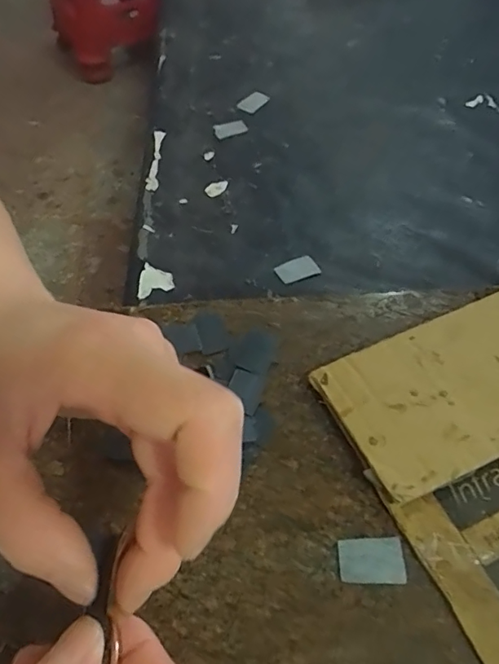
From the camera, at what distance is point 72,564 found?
0.147 m

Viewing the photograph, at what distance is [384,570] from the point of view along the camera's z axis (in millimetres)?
230

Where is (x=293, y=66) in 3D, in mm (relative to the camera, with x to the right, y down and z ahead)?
(44, -273, 515)

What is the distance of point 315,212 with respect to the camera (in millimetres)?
399

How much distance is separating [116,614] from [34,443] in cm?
5.8

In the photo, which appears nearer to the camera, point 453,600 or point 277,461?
point 453,600

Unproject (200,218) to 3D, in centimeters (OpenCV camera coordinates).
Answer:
(-3.9, -9.0, 39.5)

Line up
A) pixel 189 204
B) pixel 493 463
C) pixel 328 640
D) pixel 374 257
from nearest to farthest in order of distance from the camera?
pixel 328 640 < pixel 493 463 < pixel 374 257 < pixel 189 204

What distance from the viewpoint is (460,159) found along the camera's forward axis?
428mm

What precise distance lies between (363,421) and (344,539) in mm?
58

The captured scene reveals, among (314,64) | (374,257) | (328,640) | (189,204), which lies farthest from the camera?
(314,64)

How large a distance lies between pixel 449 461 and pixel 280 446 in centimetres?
8.4

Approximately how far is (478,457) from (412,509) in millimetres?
42

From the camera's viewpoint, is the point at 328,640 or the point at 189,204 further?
the point at 189,204

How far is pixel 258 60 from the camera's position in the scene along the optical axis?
525 mm

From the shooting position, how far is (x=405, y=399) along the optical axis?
0.872ft

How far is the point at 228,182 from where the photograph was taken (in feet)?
1.374

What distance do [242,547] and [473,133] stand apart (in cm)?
40.3

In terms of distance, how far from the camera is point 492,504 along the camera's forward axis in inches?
9.56

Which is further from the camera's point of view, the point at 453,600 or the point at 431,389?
the point at 431,389

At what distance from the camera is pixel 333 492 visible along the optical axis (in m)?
0.253

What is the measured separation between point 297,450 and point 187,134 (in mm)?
318

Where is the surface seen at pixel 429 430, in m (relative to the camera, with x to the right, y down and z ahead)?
(0.091, 0.050, 0.258)
